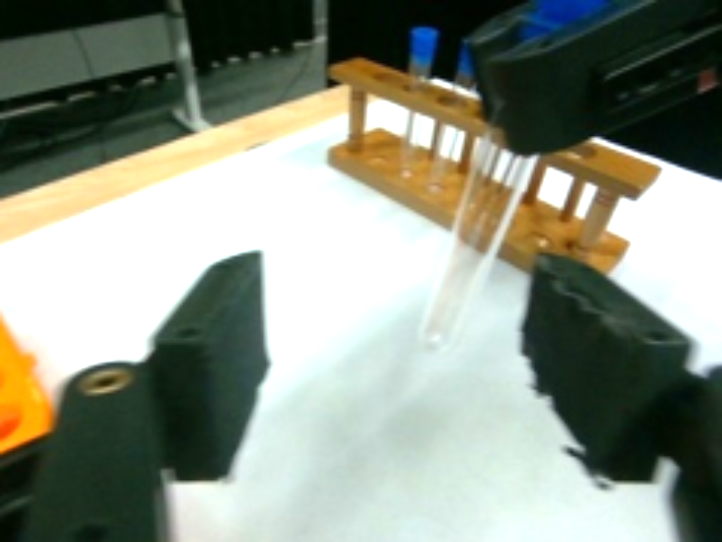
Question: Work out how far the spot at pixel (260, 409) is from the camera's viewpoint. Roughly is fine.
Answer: 246 mm

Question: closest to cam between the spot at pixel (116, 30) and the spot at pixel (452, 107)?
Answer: the spot at pixel (452, 107)

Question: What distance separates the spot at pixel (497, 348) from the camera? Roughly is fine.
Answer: 285 mm

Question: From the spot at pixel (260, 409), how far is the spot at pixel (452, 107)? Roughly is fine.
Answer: 234 mm

